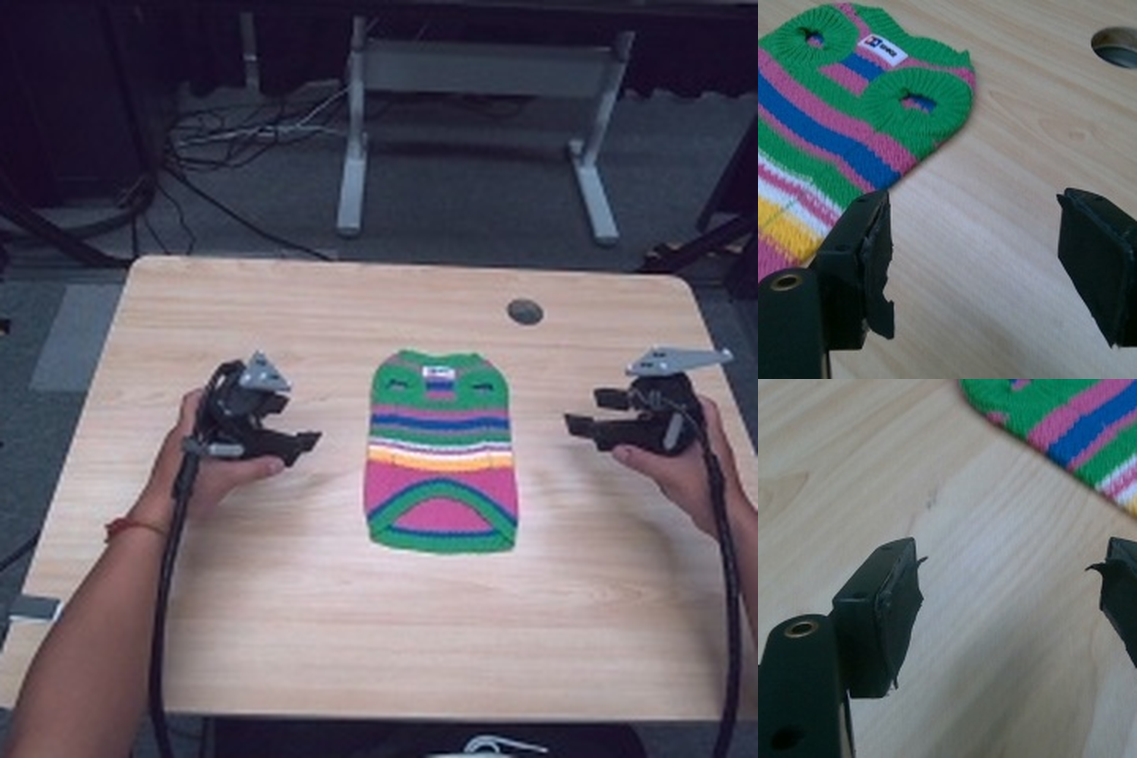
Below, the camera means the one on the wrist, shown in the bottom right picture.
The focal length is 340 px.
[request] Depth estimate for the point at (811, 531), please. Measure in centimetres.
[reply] It's roughly 17.4 centimetres from the lens.
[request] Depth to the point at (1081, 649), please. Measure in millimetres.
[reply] I'd estimate 134 millimetres.
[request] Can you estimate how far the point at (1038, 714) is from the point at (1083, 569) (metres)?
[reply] Somewhere around 0.065 metres.
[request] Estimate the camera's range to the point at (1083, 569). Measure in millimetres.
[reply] Estimated at 148 millimetres.
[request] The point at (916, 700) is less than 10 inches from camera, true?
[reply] Yes
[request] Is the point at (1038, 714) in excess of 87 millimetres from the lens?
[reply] Yes
